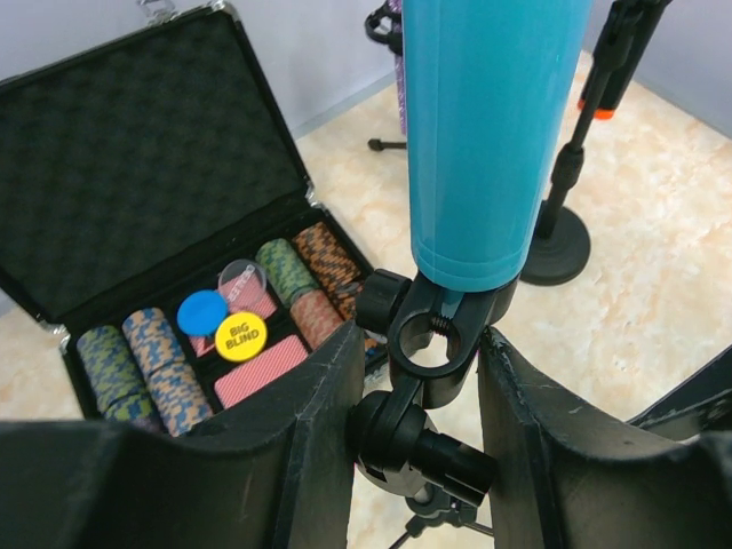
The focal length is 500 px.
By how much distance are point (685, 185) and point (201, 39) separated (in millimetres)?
559

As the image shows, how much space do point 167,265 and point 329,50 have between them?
0.34 metres

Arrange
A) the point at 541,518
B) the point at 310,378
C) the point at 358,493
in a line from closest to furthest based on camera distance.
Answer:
the point at 541,518 → the point at 310,378 → the point at 358,493

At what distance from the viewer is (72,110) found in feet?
1.46

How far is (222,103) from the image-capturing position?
19.50 inches

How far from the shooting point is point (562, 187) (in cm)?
45.1

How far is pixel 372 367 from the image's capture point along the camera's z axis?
461mm

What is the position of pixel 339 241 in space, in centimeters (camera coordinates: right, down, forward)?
(-2.8, -3.5, 54.5)

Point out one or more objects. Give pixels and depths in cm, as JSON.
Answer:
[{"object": "stand clip", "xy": [437, 307], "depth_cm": 12.8}]

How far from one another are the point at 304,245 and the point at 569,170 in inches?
10.87

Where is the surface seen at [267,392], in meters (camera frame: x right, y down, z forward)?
(-0.019, 0.023, 0.096)

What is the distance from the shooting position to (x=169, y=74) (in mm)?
462

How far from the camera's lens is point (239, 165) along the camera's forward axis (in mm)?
532

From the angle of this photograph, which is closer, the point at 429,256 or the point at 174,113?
the point at 429,256

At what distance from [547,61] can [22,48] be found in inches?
20.44

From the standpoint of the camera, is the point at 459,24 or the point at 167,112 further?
the point at 167,112

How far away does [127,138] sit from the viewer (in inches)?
18.68

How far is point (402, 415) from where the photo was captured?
11.4 cm
